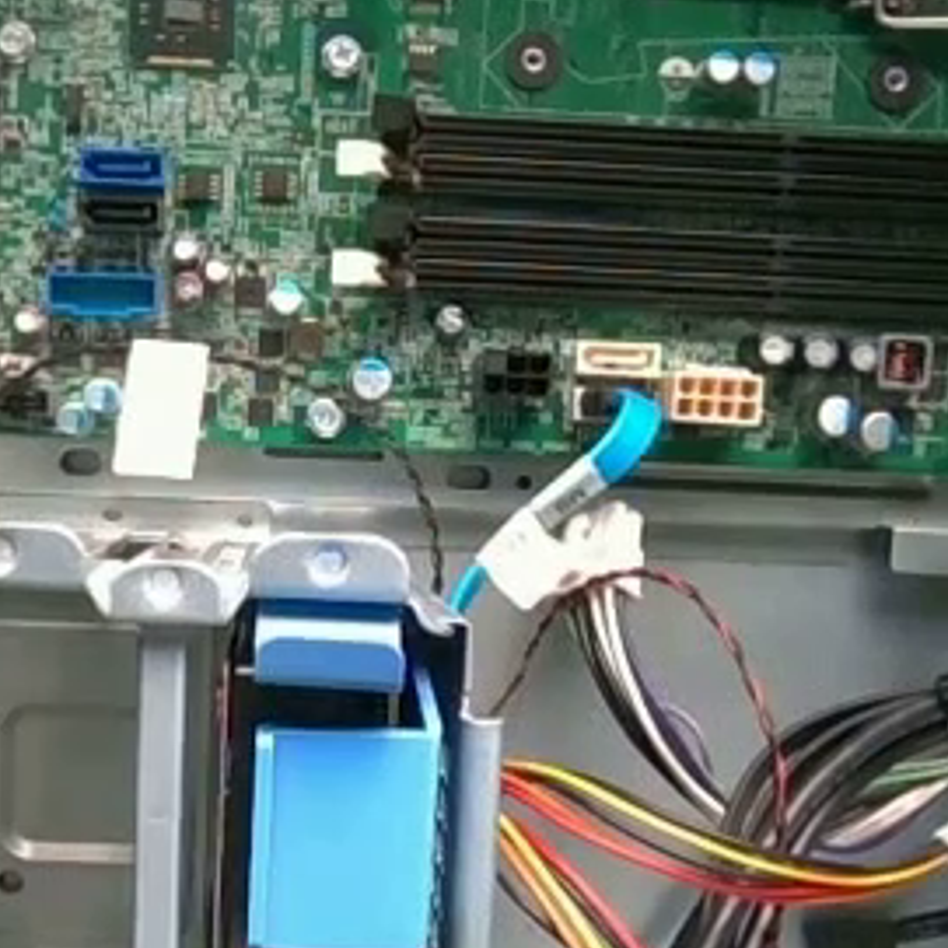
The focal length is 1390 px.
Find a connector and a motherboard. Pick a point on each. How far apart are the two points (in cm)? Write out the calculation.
Connector: at (718, 397), depth ~ 28.2 cm
Motherboard: at (470, 106), depth ~ 28.2 cm
Gap across the image ~ 7.8 cm
Depth gap = 28.2 - 28.2 = 0.0 cm
Straight-line distance = sqrt(gap across the image**2 + depth gap**2) = sqrt(7.8**2 + 0.0**2) = 7.8 cm
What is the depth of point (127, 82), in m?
0.280
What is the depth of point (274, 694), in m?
0.156
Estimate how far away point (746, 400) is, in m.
0.283
